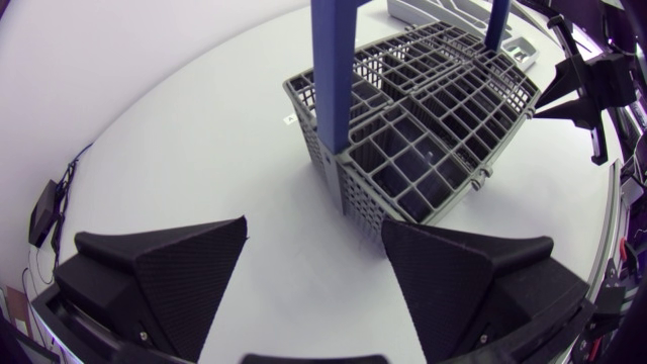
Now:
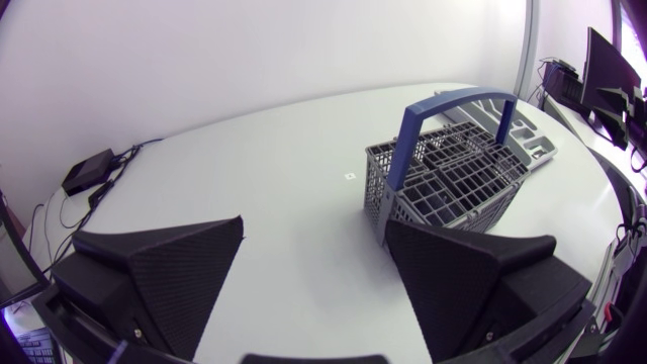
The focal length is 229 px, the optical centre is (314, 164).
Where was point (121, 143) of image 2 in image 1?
[58, 166]
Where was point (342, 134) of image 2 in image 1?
[273, 66]
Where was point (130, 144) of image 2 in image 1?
[66, 163]
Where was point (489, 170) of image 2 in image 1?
[490, 90]
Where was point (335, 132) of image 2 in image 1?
[264, 66]
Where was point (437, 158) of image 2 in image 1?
[403, 78]
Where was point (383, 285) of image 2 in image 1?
[362, 268]
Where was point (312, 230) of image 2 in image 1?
[255, 208]
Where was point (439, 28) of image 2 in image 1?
out of view
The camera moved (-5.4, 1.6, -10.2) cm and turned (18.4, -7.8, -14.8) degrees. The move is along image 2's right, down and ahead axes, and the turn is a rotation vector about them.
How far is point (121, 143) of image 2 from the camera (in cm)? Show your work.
Same point in image 1: (58, 166)
Lens distortion: too large to triangulate
Depth by eye: about 58.1 cm
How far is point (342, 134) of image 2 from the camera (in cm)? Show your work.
Same point in image 1: (273, 66)
Lens distortion: too large to triangulate
Depth by eye: about 53.8 cm
